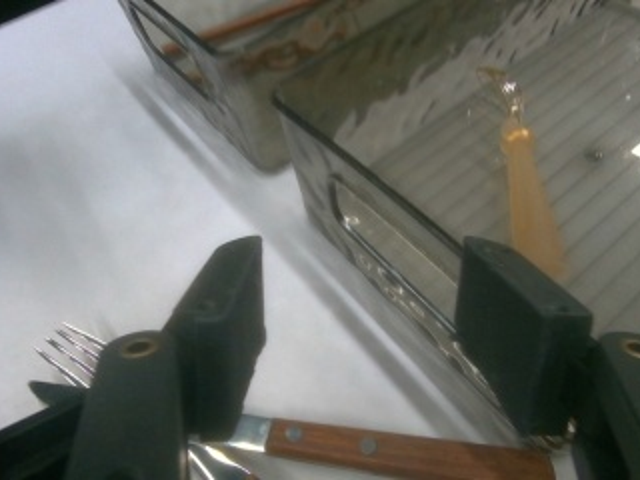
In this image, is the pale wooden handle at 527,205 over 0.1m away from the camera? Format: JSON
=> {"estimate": true}
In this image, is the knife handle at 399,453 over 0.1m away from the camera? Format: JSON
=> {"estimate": true}
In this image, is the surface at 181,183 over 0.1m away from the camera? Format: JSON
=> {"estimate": true}
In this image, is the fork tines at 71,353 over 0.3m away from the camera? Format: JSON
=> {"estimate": false}
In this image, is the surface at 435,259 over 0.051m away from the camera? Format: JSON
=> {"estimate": true}
